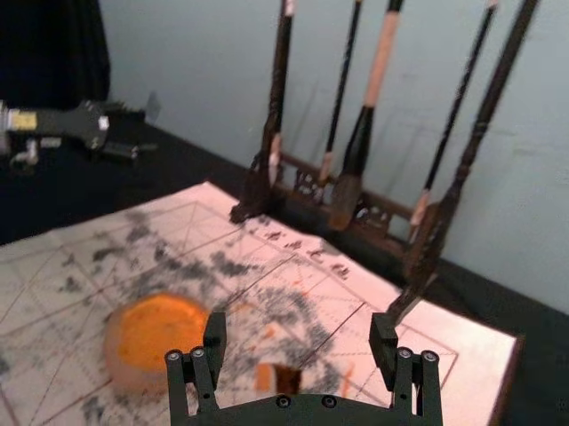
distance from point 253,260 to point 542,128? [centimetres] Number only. 35.3
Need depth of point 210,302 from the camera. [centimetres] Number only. 35.9
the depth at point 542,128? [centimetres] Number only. 37.4
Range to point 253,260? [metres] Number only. 0.427
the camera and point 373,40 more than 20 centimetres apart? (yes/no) Yes
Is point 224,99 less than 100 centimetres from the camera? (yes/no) Yes
